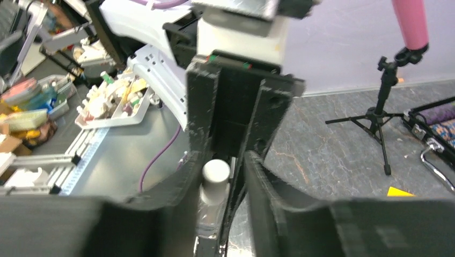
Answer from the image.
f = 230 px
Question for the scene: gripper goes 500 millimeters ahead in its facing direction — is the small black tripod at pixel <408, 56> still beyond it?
no
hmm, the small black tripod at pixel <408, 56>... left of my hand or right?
right
